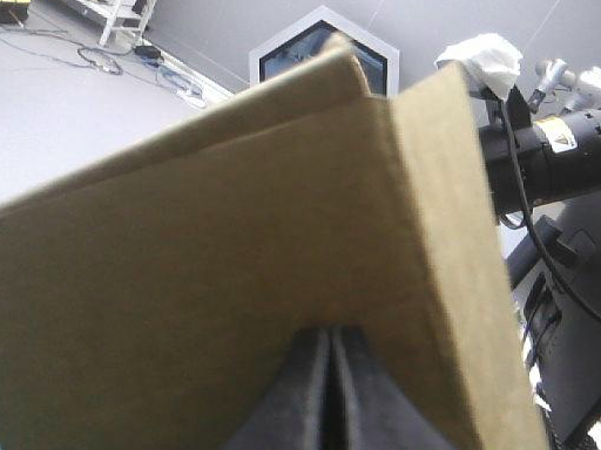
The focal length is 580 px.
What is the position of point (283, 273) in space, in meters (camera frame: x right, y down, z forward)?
(-0.003, 0.010, 0.114)

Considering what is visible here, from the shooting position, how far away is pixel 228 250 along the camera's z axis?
116 millimetres

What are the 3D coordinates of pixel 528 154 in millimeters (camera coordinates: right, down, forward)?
(173, -54, 435)

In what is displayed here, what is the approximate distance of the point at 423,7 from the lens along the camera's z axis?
4.937 feet

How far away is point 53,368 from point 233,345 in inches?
1.83

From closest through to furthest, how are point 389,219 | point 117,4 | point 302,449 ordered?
1. point 302,449
2. point 389,219
3. point 117,4

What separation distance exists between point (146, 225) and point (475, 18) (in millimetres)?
1527

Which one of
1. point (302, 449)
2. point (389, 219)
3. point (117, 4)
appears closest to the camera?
point (302, 449)

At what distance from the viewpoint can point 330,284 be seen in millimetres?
112

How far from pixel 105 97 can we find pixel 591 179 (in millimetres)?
973

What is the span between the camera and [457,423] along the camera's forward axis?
113 millimetres

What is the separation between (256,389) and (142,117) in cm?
112.3

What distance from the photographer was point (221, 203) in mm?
114

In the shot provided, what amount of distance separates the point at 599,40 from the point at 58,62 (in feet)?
4.068

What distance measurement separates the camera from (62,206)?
12.5 centimetres

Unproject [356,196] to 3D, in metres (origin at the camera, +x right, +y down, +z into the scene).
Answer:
(0.010, -0.005, 0.106)

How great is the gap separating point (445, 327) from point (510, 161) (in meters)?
0.350

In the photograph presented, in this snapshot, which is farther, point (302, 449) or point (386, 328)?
point (386, 328)

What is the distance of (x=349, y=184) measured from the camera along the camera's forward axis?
106mm

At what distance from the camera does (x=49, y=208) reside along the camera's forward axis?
126 mm

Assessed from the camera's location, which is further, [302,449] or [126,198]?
[126,198]

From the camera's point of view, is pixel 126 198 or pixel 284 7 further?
pixel 284 7

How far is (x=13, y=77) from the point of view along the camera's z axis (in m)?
1.056
